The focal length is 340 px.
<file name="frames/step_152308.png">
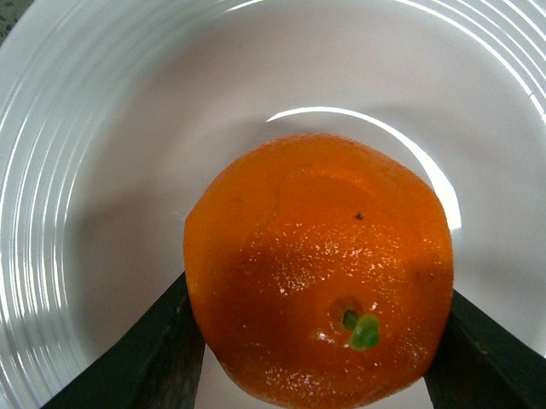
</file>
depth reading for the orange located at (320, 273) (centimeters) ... 6.7
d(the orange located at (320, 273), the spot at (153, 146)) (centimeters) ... 7.1
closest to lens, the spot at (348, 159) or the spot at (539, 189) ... spot at (348, 159)
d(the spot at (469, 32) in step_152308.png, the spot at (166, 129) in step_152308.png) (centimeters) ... 10.1
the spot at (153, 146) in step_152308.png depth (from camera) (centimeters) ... 10.8
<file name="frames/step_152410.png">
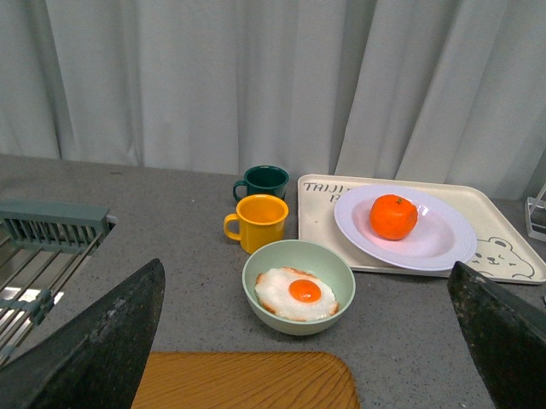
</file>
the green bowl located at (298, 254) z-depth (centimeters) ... 46.8
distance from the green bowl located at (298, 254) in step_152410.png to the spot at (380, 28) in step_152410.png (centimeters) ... 39.0
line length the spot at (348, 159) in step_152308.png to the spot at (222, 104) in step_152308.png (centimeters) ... 5.7
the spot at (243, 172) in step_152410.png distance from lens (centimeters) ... 74.9
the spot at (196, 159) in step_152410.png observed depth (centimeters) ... 73.2
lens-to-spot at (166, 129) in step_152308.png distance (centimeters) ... 10.9
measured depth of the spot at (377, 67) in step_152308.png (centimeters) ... 11.5
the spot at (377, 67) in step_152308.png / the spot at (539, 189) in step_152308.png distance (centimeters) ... 7.0
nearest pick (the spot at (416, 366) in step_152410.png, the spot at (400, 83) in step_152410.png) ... spot at (416, 366) in step_152410.png
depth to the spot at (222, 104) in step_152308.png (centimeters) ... 11.4
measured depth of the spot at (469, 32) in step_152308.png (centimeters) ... 10.7
